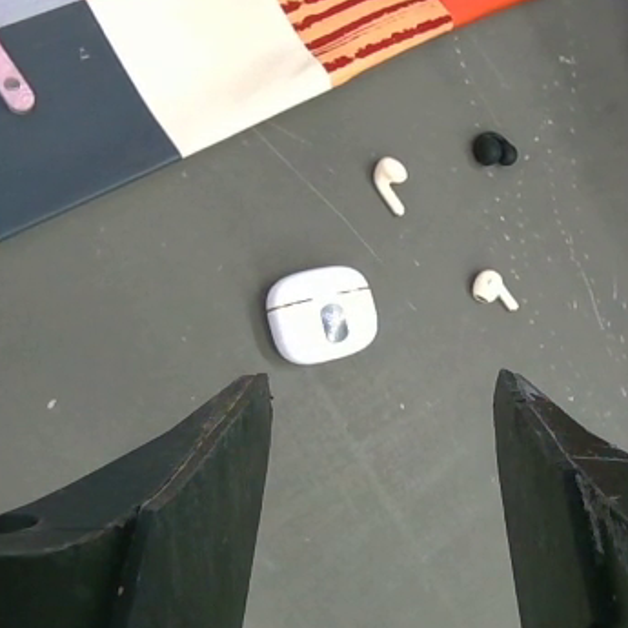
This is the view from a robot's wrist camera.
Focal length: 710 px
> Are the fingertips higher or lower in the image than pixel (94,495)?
higher
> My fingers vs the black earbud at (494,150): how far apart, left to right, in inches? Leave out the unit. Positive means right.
+2.6
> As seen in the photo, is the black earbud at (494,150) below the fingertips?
no
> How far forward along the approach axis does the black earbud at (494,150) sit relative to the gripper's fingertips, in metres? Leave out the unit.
0.254
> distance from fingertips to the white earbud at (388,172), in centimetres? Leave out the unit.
24.9
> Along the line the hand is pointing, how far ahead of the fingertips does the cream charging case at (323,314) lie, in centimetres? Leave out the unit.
13.3
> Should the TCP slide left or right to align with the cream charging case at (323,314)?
left
